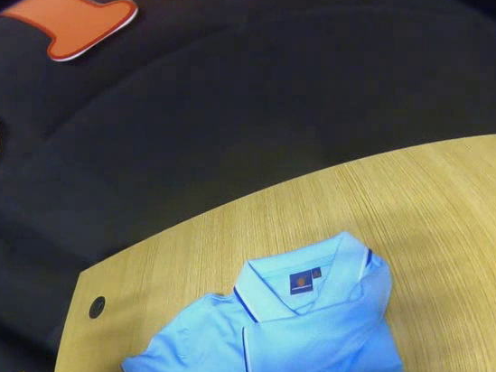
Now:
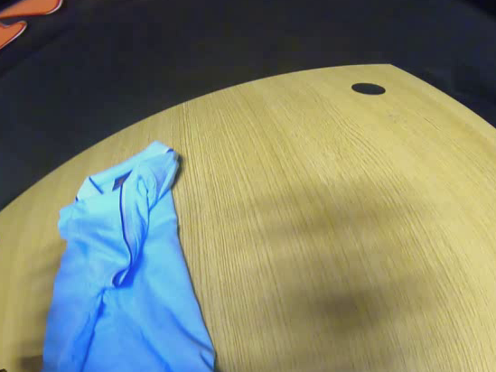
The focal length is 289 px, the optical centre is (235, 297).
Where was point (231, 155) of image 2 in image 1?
[450, 273]
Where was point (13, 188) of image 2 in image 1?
[120, 238]
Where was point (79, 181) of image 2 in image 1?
[229, 260]
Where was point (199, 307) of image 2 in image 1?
out of view
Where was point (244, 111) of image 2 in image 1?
[437, 197]
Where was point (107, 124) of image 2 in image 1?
[251, 177]
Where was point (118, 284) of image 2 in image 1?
out of view
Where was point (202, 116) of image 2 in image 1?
[385, 191]
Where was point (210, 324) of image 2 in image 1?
out of view
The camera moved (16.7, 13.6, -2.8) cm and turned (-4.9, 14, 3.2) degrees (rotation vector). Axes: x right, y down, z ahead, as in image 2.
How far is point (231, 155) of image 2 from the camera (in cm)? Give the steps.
Same point in image 1: (450, 273)
Lens distortion: too large to triangulate
Depth ≈ 32.1 cm
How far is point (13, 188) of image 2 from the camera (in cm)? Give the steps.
Same point in image 1: (120, 238)
Lens distortion: too large to triangulate
Depth ≈ 51.0 cm
